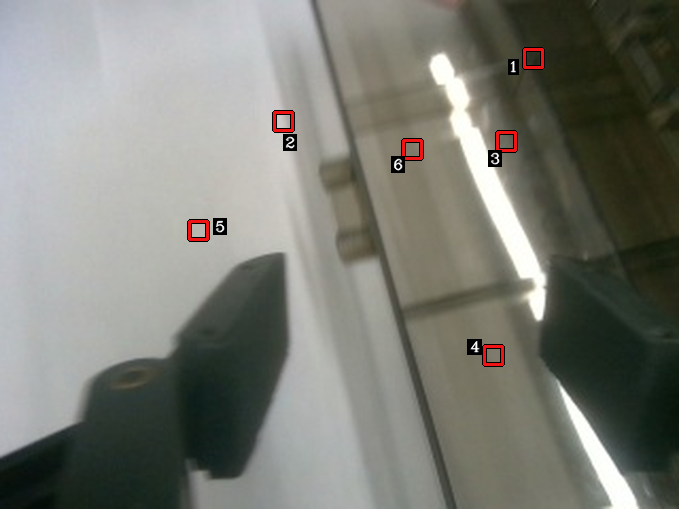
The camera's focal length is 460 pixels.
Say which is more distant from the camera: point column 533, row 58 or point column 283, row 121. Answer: Point column 283, row 121.
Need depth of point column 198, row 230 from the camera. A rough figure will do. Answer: 19 centimetres.
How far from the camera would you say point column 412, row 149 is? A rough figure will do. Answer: 20 centimetres.
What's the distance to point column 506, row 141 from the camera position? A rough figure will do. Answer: 20 centimetres.
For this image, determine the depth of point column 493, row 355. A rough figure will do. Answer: 17 centimetres.
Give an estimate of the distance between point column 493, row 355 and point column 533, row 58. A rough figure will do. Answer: 12 centimetres.
